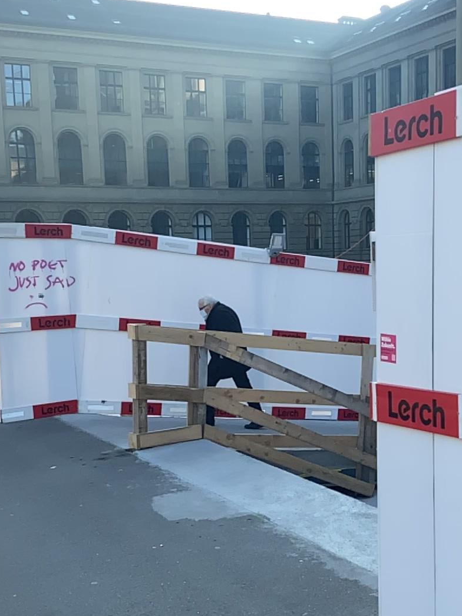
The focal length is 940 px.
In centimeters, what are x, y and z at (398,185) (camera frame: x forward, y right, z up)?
(329, 59, 43)

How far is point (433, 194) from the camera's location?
10.2 ft

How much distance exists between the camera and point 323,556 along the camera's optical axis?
16.0 ft

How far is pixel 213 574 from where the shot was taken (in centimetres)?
466

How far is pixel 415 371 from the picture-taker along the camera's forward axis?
3.24 meters

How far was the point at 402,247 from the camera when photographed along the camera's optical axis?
10.8ft

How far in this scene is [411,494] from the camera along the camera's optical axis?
10.6ft

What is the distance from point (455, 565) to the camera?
3.08m

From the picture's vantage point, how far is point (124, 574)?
472cm

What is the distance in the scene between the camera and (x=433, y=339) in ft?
10.4
